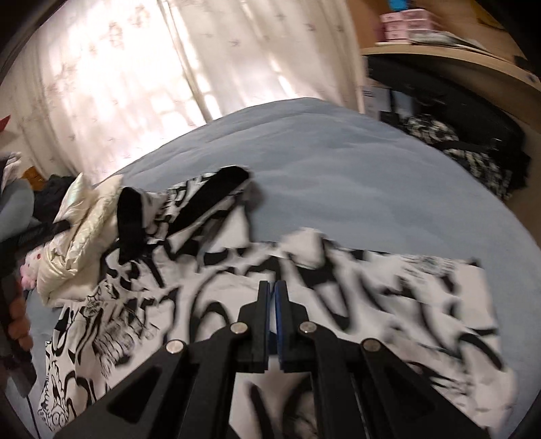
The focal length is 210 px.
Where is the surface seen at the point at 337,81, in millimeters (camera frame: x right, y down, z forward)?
(333, -762, 805)

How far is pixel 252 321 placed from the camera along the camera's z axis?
0.280 feet

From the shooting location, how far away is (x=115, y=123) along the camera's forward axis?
2.781 feet

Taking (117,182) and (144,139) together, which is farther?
(144,139)

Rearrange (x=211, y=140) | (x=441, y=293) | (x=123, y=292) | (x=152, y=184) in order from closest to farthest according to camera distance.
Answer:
(x=441, y=293)
(x=123, y=292)
(x=152, y=184)
(x=211, y=140)

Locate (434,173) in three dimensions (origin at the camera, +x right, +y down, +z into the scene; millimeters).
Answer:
(281, -100, 264)

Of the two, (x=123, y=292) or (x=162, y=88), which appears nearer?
(x=123, y=292)

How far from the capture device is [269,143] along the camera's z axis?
1.633ft

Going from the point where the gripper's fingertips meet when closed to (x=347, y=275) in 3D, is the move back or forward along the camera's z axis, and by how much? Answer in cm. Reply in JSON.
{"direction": "forward", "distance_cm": 5.8}

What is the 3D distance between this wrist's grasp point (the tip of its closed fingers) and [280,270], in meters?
0.083

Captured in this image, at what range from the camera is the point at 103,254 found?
1.027ft

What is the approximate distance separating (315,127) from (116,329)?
614mm

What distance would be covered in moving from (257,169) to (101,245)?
365 millimetres

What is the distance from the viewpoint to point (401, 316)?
139 millimetres

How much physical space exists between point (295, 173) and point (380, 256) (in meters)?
0.228

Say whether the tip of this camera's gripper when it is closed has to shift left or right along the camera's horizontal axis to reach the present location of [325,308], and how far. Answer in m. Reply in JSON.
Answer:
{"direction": "right", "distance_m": 0.046}

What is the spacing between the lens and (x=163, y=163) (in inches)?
25.86

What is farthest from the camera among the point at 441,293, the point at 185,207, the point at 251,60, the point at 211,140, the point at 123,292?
the point at 251,60

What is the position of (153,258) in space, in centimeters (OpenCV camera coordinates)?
(-15.9, 3.6, 24.5)

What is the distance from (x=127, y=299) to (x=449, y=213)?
0.454m

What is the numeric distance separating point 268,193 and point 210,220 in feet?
0.360

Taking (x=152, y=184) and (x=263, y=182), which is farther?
(x=152, y=184)

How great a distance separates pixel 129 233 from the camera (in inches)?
10.79

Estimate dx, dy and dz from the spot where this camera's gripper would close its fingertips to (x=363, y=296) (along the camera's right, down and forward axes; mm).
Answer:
(81, 21, 37)

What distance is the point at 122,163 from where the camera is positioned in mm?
1024

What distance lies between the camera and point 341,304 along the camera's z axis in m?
0.167

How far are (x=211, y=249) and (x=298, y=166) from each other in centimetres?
22.7
